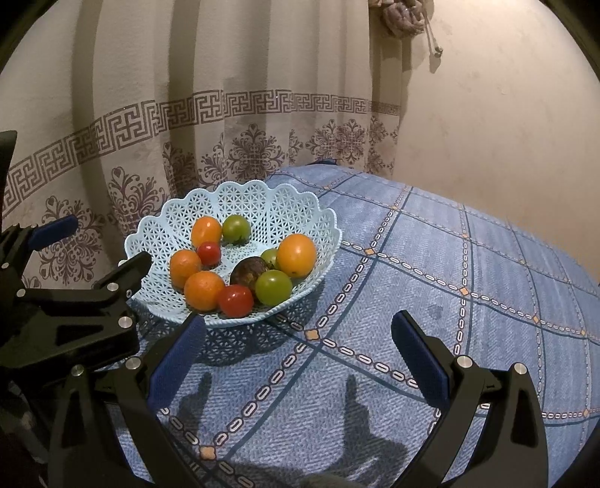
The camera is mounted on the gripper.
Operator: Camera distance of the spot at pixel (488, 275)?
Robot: 22.9 cm
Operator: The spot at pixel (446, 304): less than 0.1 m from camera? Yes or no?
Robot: No
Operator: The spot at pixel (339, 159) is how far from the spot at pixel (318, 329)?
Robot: 61.9 cm
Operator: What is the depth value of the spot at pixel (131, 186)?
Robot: 22.2 cm
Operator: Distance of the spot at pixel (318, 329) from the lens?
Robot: 18.8 cm
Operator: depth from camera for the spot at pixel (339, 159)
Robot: 68.7 cm
